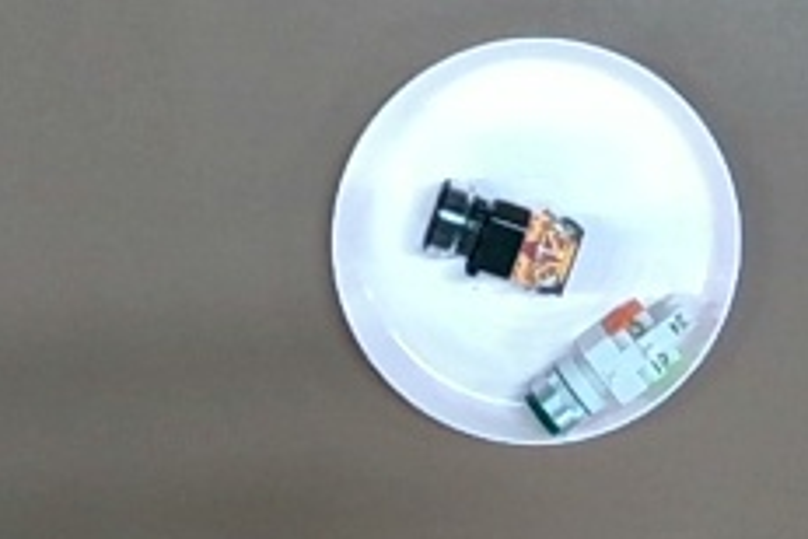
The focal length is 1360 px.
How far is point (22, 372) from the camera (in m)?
0.637
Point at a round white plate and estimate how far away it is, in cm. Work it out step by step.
Location: (550, 124)
Edges: (334, 241), (739, 241)
Size in the image = 739 - 334 = 405 px
True size ≈ 18.3 cm
Depth = focal length · true size / size in the image = 1360 · 18.3 / 405 = 61.5 cm
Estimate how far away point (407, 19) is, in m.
0.619
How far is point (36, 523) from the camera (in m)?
0.643
